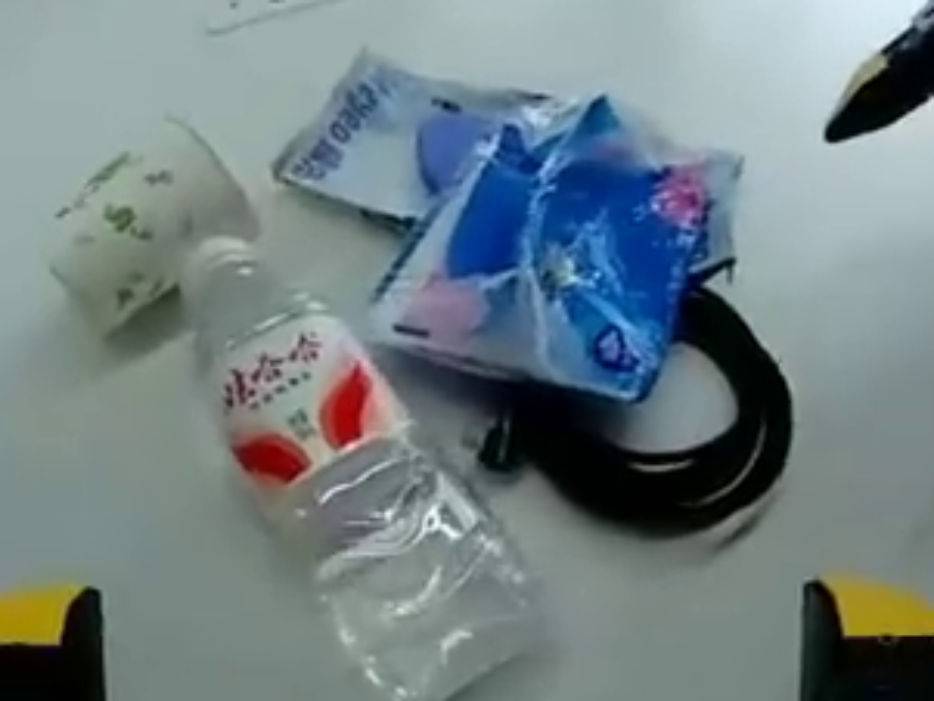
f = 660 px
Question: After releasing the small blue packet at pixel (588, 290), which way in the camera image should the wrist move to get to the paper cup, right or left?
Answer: left

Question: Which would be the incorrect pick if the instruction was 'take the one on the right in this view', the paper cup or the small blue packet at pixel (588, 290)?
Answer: the paper cup

